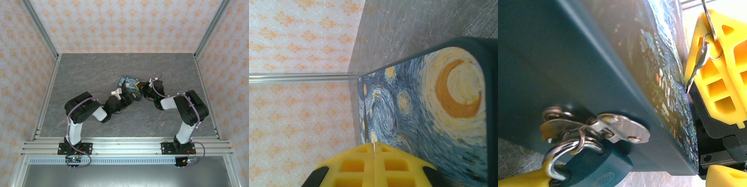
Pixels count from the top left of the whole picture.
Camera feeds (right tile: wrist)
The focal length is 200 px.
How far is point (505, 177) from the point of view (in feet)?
0.300

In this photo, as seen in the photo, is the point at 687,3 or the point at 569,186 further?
the point at 687,3

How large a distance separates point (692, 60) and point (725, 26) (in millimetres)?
23

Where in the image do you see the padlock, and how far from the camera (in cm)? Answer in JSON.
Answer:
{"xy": [596, 171], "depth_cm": 7.9}

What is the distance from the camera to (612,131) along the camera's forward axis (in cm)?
6.4

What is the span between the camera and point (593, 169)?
7.9cm

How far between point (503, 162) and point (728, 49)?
0.389 ft

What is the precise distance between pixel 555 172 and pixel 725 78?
0.092 metres

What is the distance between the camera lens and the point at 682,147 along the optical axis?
0.266ft

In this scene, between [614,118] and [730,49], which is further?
[730,49]

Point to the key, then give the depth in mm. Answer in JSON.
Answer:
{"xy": [697, 65], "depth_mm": 108}

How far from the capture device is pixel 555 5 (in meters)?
0.035

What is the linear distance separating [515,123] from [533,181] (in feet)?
0.073

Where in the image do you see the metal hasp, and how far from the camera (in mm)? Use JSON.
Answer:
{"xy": [614, 129], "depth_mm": 62}

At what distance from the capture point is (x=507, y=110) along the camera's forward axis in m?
0.068

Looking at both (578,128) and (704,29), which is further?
(704,29)

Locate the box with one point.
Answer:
[549,52]

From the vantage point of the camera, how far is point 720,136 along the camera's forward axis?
4.48 inches

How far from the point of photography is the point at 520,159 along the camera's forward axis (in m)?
0.099

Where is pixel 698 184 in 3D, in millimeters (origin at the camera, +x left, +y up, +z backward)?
(-217, -260, -557)

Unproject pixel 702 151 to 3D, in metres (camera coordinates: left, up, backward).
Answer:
(-0.061, -0.045, -0.151)
